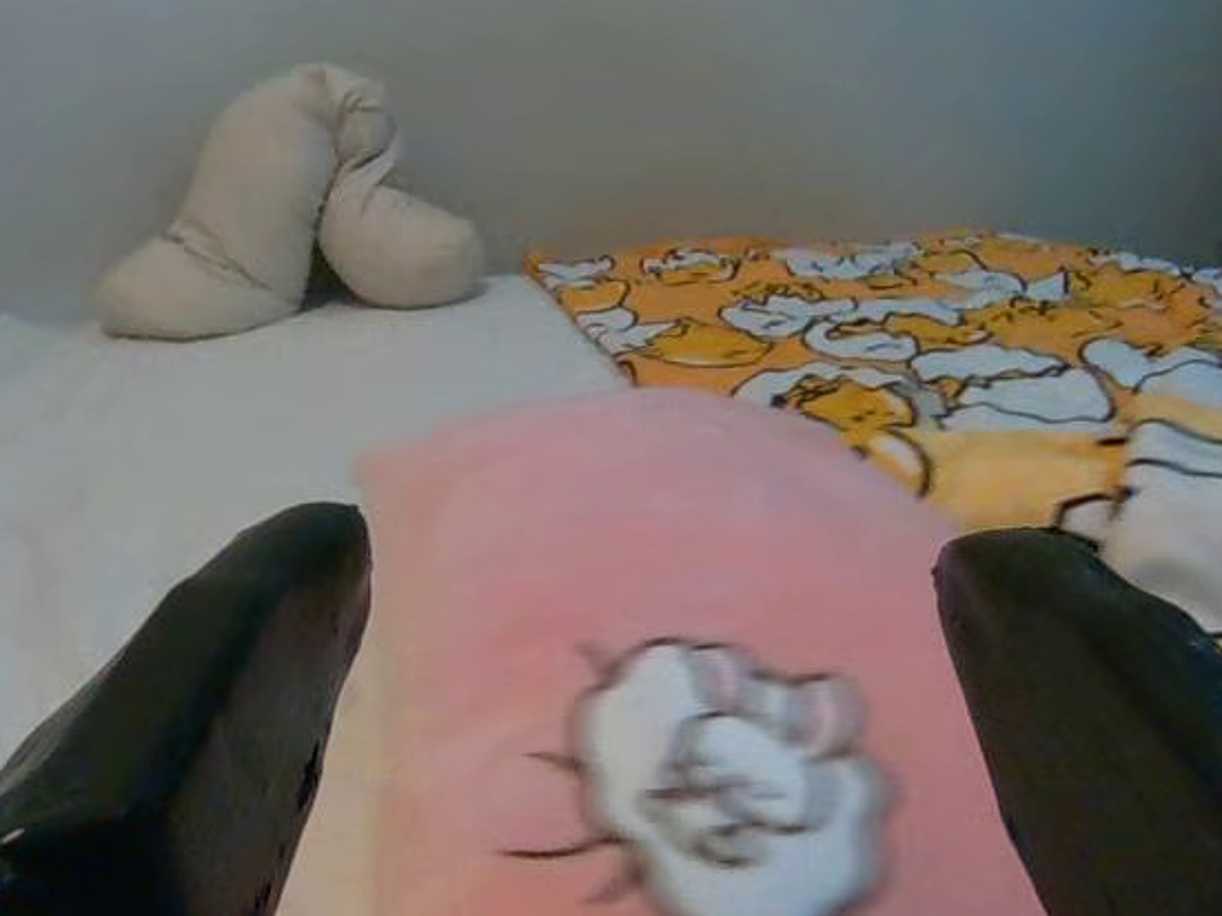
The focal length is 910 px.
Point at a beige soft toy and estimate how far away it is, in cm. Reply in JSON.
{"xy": [300, 156], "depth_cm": 107.6}
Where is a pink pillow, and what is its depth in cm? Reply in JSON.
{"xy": [690, 772], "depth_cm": 21.2}
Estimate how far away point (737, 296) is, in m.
1.087
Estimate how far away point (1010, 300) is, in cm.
101.2
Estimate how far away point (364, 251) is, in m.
1.111
